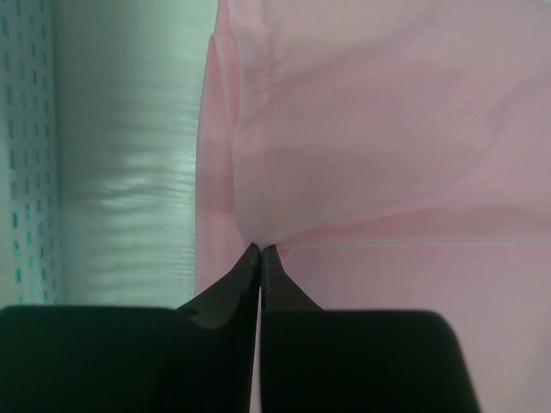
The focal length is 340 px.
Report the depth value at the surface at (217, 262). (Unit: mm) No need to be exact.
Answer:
Close to 191 millimeters.
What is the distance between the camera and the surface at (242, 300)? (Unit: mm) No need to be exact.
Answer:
It's 85 millimeters away.
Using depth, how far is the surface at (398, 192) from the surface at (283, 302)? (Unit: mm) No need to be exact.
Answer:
approx 134 millimeters
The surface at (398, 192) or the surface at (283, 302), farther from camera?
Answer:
That would be the surface at (398, 192).
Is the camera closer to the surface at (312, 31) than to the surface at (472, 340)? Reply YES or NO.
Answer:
YES
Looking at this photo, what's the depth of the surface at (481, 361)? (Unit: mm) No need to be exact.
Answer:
Roughly 225 millimeters.
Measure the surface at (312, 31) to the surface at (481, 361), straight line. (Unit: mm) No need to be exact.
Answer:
Straight line: 235 millimeters.
